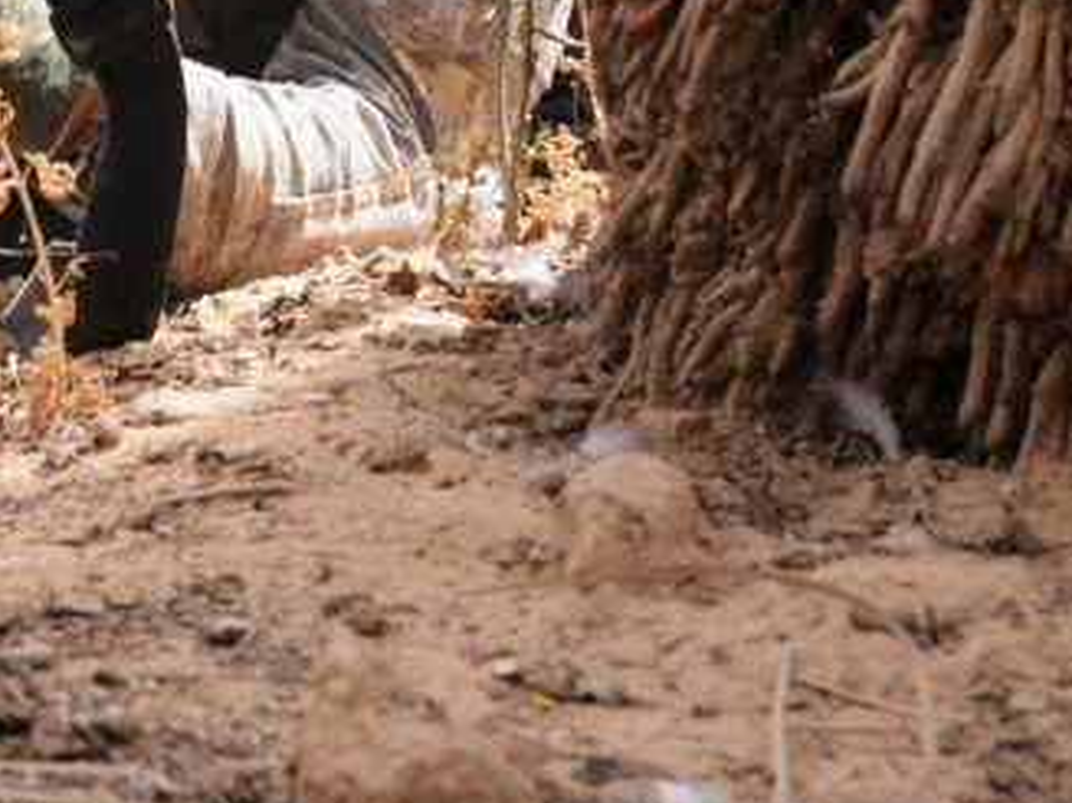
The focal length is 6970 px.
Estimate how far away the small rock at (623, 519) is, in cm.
317.0
